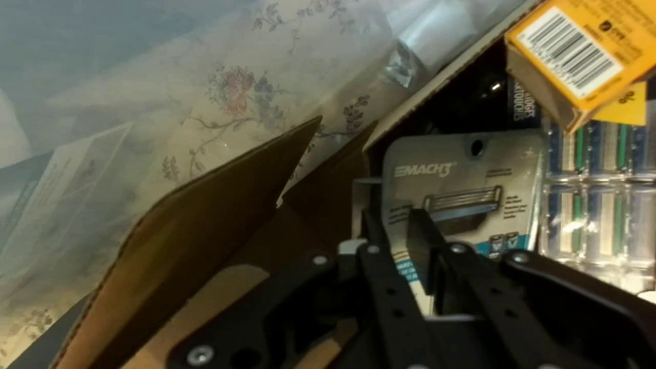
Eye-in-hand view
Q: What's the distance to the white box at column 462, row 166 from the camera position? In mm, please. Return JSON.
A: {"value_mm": 189}
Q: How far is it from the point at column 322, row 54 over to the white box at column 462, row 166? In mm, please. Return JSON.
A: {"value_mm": 149}
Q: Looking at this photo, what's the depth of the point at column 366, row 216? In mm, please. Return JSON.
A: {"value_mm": 158}
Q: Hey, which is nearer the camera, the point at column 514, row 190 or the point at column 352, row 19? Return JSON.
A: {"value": "point at column 514, row 190"}
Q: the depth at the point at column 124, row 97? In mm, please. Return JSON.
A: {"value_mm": 326}
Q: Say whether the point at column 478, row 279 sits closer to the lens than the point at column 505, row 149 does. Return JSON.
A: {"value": true}
